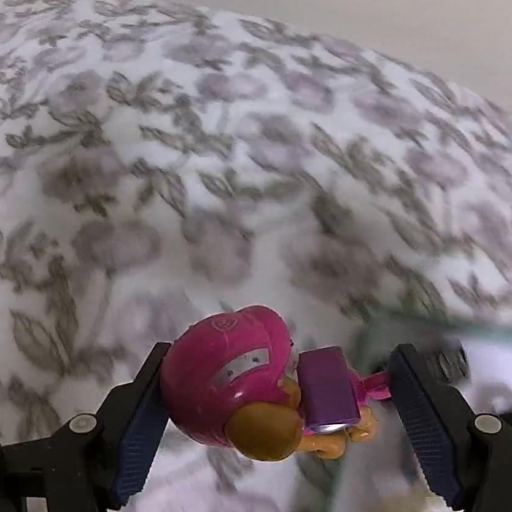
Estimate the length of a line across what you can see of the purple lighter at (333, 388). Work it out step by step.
True span ≈ 1.4 cm
Endpoints: (300, 392), (355, 387)
Apparent span = √((355 - 300)² + (392 - 387)²) = 55 px
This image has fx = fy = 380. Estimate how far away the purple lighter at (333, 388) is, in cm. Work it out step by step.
Depth = focal length × true span / apparent span = 380 × 1.4 / 55 = 9.7 cm
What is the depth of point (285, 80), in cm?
35.7
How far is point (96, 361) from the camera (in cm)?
22.1
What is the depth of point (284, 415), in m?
0.082
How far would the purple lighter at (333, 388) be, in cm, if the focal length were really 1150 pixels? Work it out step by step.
Depth = focal length × true span / apparent span = 1150 × 1.4 / 55 = 29.3 cm
